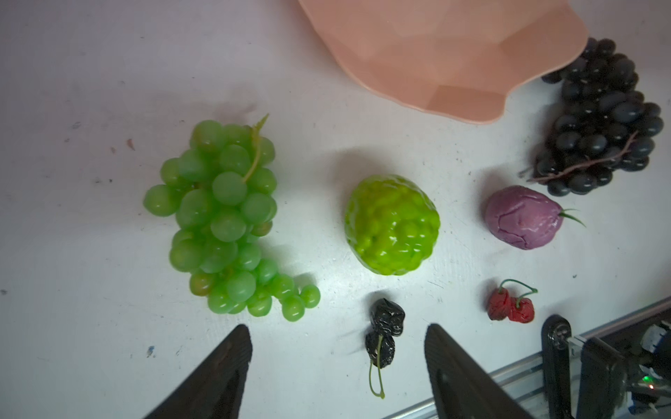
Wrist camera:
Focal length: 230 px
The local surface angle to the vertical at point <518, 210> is 39°.
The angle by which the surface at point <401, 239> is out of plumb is 77°.
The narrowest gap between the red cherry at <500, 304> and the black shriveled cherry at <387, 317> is 103mm.
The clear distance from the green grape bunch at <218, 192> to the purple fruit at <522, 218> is 172mm.
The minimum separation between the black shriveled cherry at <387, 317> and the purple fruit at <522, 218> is 110mm.
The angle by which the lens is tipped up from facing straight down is 14°.
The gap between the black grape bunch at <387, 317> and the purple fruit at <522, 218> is 110mm.
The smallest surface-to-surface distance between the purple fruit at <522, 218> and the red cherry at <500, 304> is 52mm.
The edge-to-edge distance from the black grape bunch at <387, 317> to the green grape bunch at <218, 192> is 51mm.
